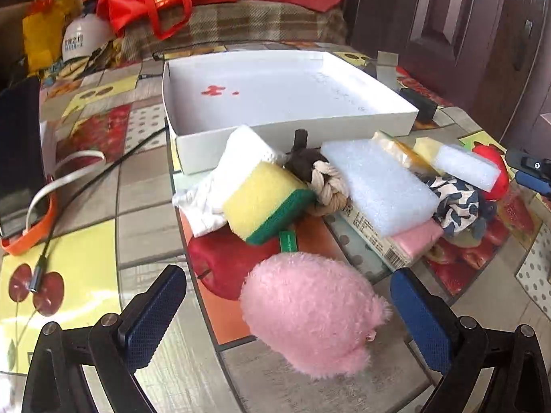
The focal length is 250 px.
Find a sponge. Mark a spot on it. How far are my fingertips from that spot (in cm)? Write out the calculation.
Where the fingertips would meet: at (287, 266), depth ≈ 13.1 cm
Sponge: at (272, 197), depth ≈ 12.5 cm
Ahead = object depth - fingertip depth = 12.5 - 13.1 = -0.6 cm
Right of the fingertips ≈ -0.8 cm
Down from the fingertips ≈ -3.7 cm
Total distance = √(ahead² + right² + down²) = √((-0.6)² + (-0.8)² + (-3.7)²) = 3.8 cm
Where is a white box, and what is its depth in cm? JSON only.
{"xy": [287, 90], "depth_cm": 33.7}
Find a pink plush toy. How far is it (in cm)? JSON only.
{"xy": [312, 308], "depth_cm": 9.9}
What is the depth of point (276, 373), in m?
0.111
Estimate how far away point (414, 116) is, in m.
0.276
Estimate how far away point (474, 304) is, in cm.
14.1
